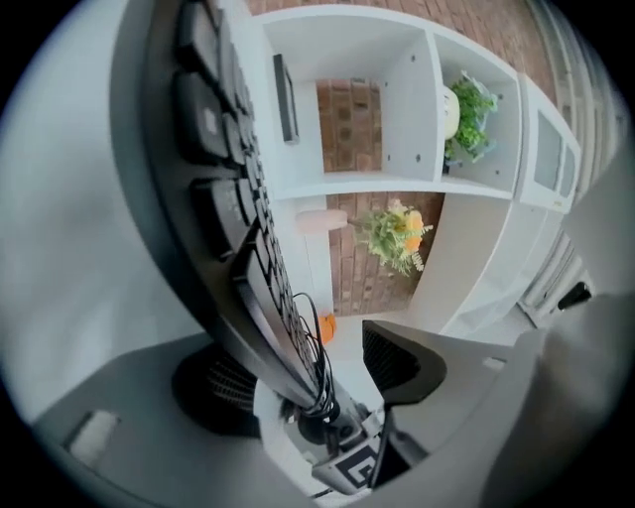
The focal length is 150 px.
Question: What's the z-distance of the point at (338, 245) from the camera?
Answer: 62.3 centimetres

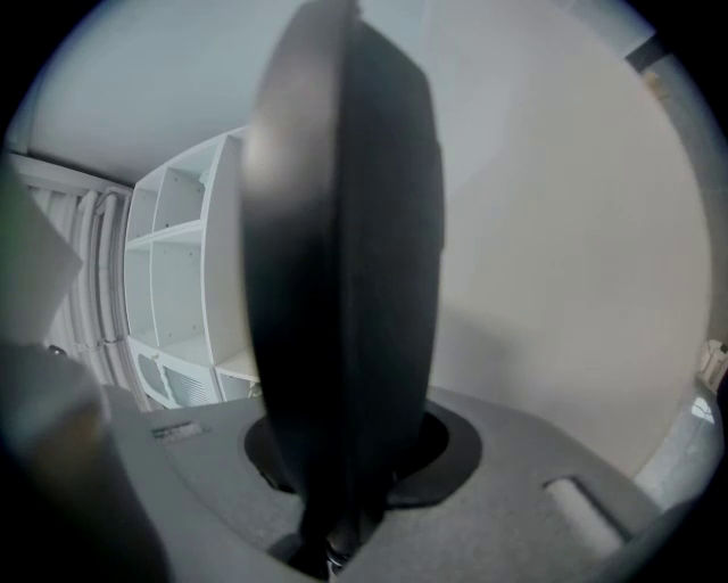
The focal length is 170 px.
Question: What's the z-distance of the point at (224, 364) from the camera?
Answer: 40.8 centimetres

